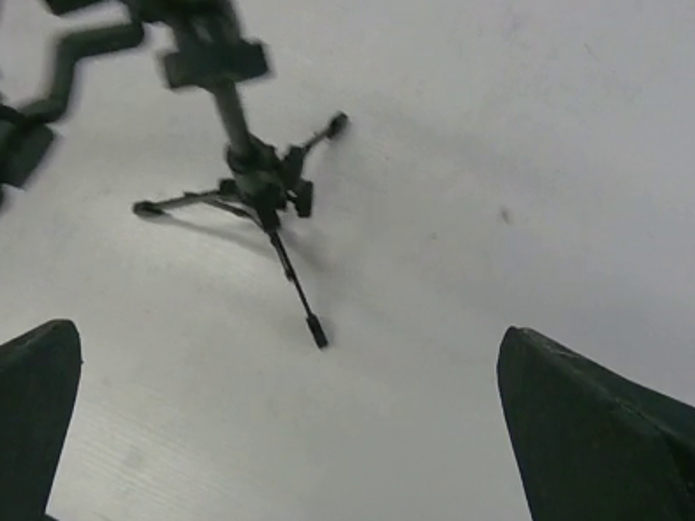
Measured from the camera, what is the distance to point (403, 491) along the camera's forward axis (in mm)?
457

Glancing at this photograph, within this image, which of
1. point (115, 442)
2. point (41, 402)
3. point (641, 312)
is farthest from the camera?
point (641, 312)

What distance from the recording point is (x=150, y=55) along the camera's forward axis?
1.610 ft

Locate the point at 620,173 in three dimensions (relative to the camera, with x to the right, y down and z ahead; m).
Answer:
(0.190, -0.061, 0.495)

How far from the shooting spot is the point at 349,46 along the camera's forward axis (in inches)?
19.65

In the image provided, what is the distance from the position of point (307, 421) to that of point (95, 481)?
0.145 m

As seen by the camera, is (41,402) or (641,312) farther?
(641,312)

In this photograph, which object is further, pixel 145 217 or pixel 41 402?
pixel 145 217

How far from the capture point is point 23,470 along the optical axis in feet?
0.376

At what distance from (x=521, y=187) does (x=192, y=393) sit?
0.266 meters

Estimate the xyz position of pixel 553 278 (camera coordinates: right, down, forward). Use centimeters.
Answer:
(14.0, 1.2, 48.2)

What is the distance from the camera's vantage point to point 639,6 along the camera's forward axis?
514 millimetres

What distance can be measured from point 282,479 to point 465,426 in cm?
12.5

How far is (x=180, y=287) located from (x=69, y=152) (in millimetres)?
127

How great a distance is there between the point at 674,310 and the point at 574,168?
11.8 cm

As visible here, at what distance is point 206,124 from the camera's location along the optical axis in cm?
48.6

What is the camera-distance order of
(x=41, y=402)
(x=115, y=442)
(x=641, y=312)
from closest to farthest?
1. (x=41, y=402)
2. (x=115, y=442)
3. (x=641, y=312)

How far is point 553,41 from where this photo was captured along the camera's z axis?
1.663 ft

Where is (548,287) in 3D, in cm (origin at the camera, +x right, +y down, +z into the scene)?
(13.6, 1.8, 48.1)

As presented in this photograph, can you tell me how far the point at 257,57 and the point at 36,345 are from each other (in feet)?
0.309

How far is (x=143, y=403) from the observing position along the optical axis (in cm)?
45.6

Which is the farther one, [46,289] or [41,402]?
[46,289]

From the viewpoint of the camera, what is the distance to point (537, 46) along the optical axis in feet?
1.659
